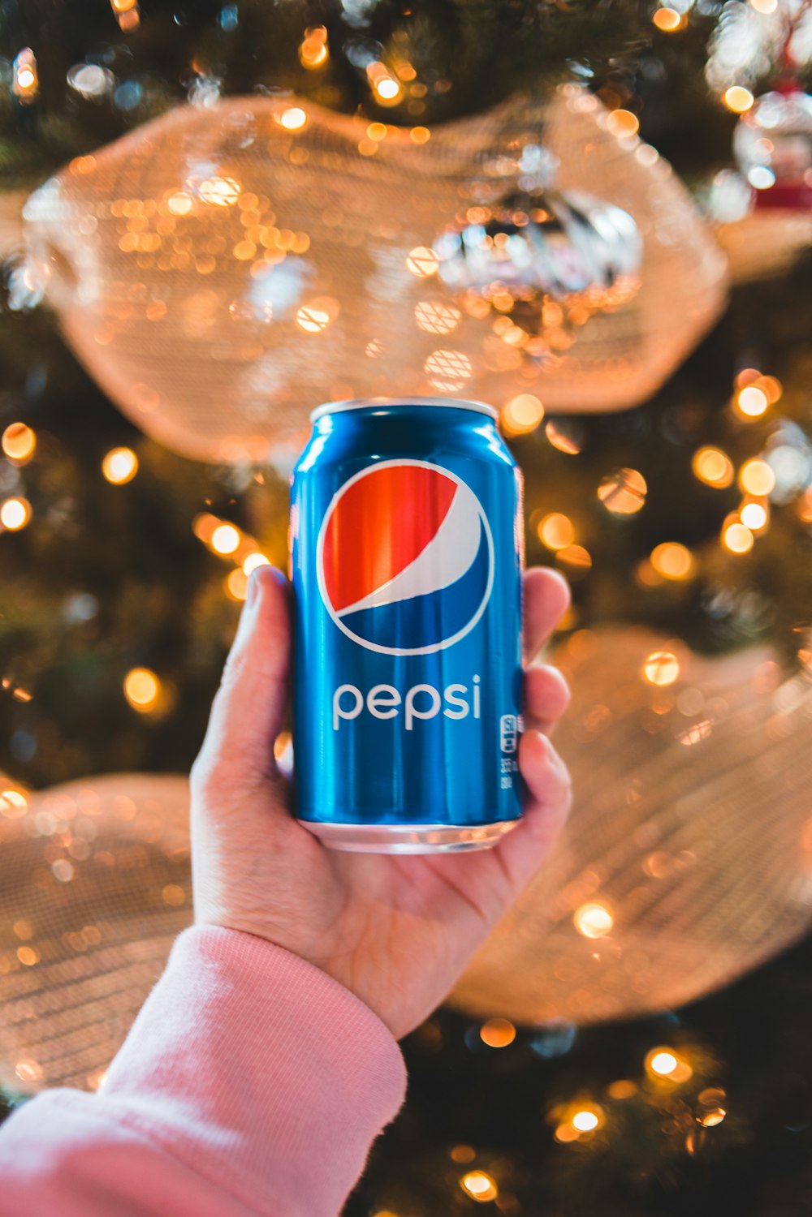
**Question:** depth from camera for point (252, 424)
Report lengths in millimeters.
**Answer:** 425 mm

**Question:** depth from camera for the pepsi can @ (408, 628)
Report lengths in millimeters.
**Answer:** 318 mm

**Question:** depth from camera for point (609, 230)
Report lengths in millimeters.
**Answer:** 383 mm

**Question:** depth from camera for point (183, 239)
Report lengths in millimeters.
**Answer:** 386 mm

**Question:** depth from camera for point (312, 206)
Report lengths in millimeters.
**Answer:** 388 mm

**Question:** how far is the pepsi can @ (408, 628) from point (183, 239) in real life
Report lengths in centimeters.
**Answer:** 15.9 cm

